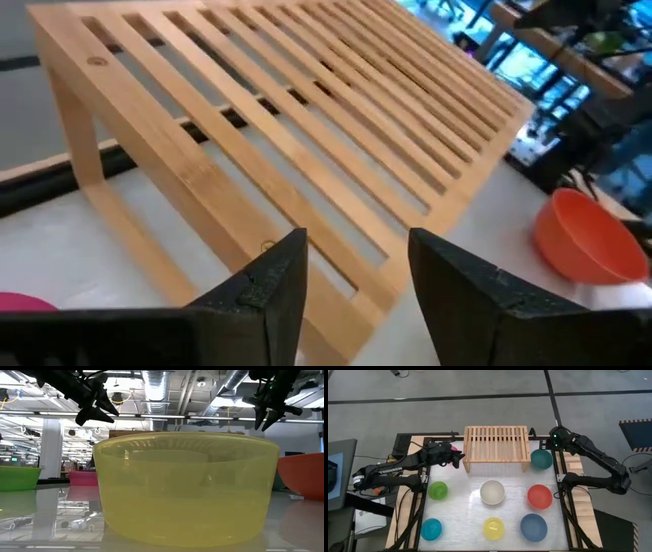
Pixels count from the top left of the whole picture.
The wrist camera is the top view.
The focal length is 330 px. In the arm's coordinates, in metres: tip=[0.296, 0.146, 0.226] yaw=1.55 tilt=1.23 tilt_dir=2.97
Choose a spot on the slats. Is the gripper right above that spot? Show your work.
Slats: at (307, 113)
Going straight down, the gripper lands at: (307, 312)
Offset right in the picture ~ -0.015 m
Offset up in the picture ~ 0.123 m
Picture right, in the arm's axes = (cos(yaw), sin(yaw)) = (cos(1.55), sin(1.55)) = (0.021, 1.000)
Picture up, in the arm's axes = (-sin(yaw), cos(yaw)) = (-1.000, 0.021)
Move = offset right * picture right + offset up * picture up = -0.015 * (0.021, 1.000) + 0.123 * (-1.000, 0.021) = (-0.123, -0.012) m
Target = tip + move = (0.296, 0.146) + (-0.123, -0.012) = (0.173, 0.134) m
Distance to move = sqrt((-0.123)**2 + (-0.012)**2) = 0.124 m
Lined up (within 0.02 m)? 0.124 >= 0.02, so no
